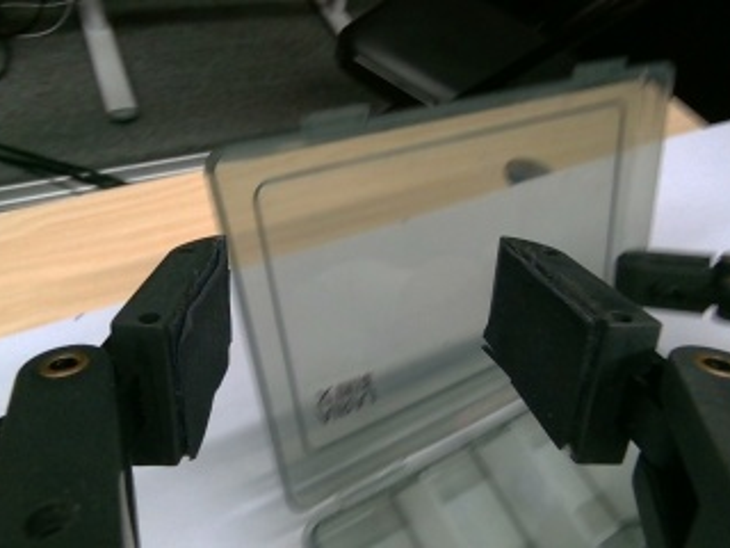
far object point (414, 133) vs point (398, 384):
point (398, 384)
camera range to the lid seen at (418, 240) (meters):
0.19
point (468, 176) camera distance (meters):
0.19
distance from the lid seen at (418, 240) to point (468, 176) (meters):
0.03
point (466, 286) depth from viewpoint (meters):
0.21
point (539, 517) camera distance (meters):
0.24
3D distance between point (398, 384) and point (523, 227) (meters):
0.09
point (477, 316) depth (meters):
0.22
